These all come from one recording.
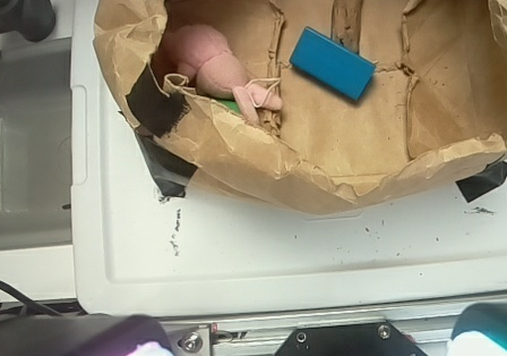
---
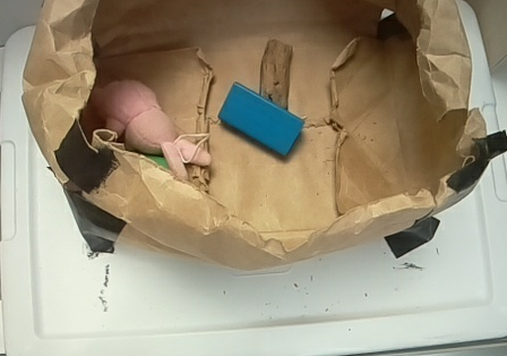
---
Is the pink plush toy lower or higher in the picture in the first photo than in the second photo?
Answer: Higher
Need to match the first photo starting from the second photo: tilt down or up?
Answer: Down
